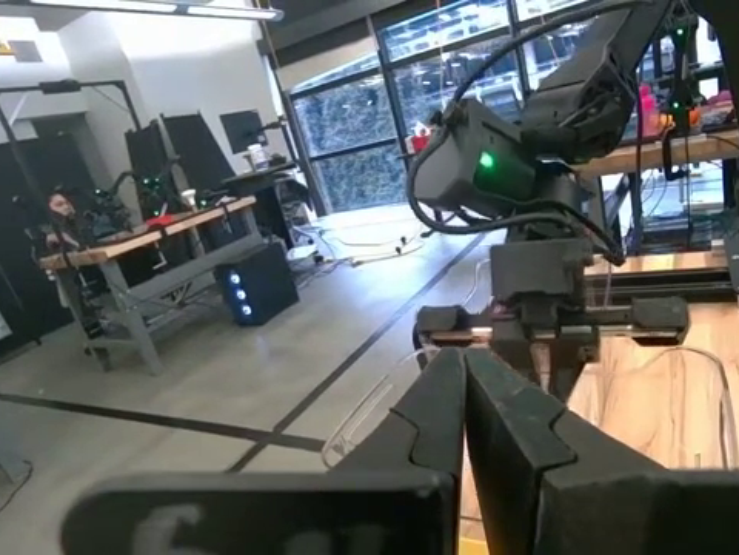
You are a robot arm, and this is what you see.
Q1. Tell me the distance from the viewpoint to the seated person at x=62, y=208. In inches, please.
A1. Maybe 139.3 inches.

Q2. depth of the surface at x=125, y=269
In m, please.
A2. I'd say 3.553 meters.

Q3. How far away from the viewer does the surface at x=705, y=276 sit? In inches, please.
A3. Close to 24.6 inches.

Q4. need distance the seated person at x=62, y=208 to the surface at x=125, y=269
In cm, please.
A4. They're about 56.4 centimeters apart.

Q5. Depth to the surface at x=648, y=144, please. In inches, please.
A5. Approximately 65.6 inches.

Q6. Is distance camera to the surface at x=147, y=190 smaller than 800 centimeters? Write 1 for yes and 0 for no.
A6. 1

